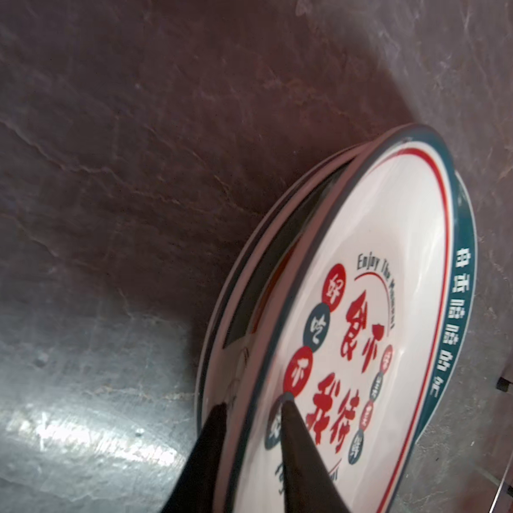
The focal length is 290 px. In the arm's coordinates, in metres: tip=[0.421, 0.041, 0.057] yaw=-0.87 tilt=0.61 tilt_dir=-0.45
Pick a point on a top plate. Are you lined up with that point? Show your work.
Top plate: pixel (381, 266)
Where the gripper would land if it went straight down: (203, 353)
Error right in the image ≈ 0.092 m
Error up in the image ≈ 0.030 m
Image right, in the arm's axes = (cos(yaw), sin(yaw)) = (cos(-0.87), sin(-0.87)) = (0.645, -0.764)
Image up, in the arm's axes = (-sin(yaw), cos(yaw)) = (0.764, 0.645)
Move = error right × image right + error up × image up = 0.092 × (0.645, -0.764) + 0.030 × (0.764, 0.645) = (0.082, -0.051) m
Goal = tip + move = (0.421, 0.041) + (0.082, -0.051) = (0.503, -0.010) m
Length of the move = √(0.082² + (-0.051)²) = 0.097 m
Lined up (within 0.02 m)? 0.097 ≥ 0.02, so no
